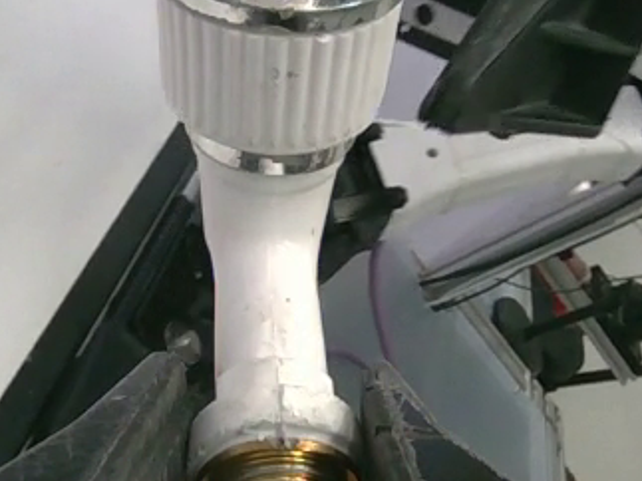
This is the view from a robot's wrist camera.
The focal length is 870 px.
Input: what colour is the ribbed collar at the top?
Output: The ribbed collar is white.
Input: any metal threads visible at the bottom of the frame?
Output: Yes, brassy threads.
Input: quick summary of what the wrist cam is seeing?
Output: A white fitting with a ribbed collar, silver rings and a brass-coloured threaded end sits between two dark gripper fingers, with black and metal equipment behind it.
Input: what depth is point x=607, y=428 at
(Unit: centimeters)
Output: The distance between the lens and point x=607, y=428 is 298.2 centimetres.
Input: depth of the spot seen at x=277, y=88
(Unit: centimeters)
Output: The estimated depth of the spot seen at x=277, y=88 from the camera is 12.7 centimetres.
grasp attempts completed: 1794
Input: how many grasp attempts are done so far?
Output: 1794 grasp attempts have been completed.
